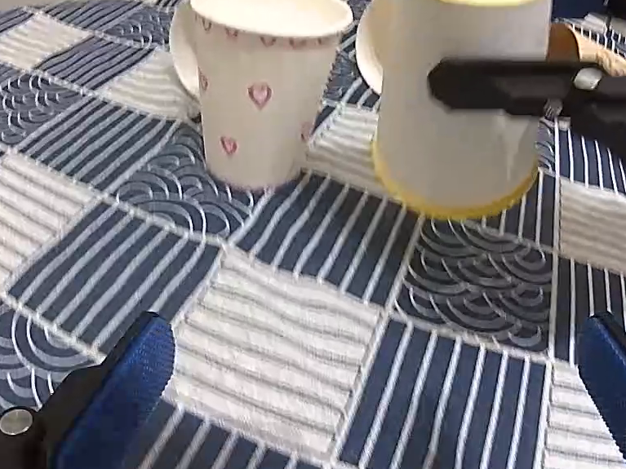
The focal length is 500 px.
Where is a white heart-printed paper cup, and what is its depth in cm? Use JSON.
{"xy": [263, 37], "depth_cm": 19.0}
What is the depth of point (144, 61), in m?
0.33
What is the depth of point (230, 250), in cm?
21.4
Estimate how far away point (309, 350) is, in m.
0.18
